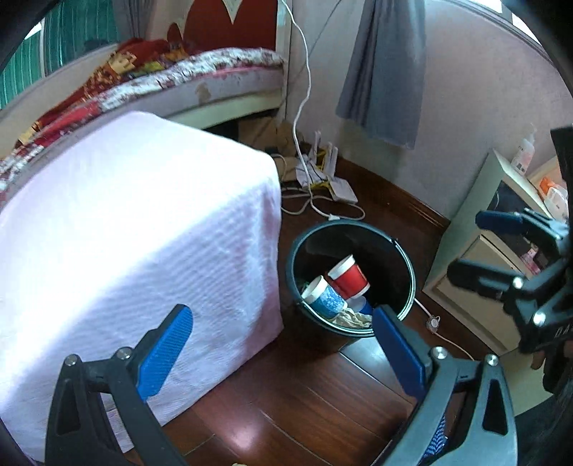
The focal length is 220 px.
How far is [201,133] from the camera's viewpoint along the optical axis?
0.259m

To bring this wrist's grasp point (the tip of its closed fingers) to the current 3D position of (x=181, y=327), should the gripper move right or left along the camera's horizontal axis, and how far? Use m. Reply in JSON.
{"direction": "left", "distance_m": 0.050}

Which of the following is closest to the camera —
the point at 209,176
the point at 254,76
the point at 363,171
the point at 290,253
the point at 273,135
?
the point at 209,176

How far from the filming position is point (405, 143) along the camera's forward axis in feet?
1.810

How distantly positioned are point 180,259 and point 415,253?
793mm

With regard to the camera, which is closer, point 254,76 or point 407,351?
point 407,351

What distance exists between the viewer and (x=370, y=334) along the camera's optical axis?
0.289 metres

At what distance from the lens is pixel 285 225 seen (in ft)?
2.499

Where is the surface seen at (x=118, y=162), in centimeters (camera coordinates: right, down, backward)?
(-21.9, -11.1, -22.4)

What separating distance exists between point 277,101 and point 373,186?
60.6 centimetres

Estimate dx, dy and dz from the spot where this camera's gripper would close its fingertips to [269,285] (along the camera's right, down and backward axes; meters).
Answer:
(-0.015, 0.029, -0.206)

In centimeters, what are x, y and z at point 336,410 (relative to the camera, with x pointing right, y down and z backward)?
(13.3, 38.9, -39.5)

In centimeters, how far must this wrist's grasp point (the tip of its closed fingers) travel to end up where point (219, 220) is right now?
9.2

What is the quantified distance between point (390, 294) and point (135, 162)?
0.504 metres

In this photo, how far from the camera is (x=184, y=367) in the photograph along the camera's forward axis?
0.272m

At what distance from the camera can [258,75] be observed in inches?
27.94

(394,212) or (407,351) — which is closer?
(407,351)

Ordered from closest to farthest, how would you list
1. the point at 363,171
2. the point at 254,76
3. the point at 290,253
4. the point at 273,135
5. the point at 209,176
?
1. the point at 209,176
2. the point at 290,253
3. the point at 254,76
4. the point at 363,171
5. the point at 273,135

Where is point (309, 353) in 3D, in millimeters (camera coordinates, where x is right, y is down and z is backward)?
(74, 267, -490)

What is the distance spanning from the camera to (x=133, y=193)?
17.8 centimetres

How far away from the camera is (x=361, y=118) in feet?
2.053

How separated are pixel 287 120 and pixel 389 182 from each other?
0.597 metres

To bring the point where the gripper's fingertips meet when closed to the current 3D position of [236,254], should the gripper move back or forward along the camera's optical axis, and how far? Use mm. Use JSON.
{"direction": "forward", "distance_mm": 96}

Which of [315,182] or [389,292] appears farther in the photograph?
[315,182]

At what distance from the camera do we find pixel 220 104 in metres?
0.693

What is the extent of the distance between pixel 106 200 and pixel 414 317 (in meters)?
0.745

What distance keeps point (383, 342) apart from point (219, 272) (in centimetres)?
17.3
